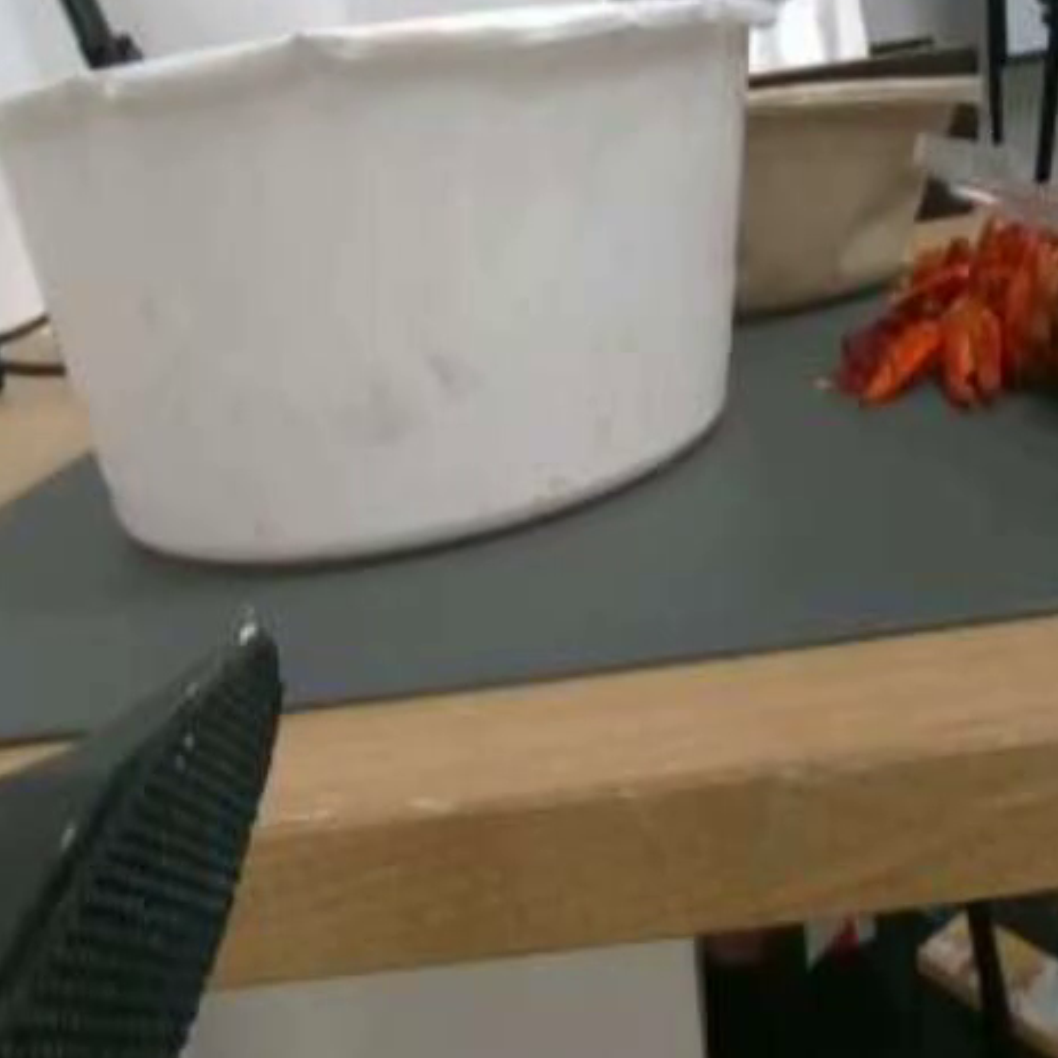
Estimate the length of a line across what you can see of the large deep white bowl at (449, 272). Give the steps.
Real size ≈ 18.3 cm
Endpoints: (61, 341), (736, 222)
Size in the image = sqrt((736 - 61)^2 + (341 - 222)^2) = 685 px
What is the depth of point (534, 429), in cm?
27.6
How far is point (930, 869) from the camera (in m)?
0.164
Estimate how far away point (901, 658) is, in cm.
18.9
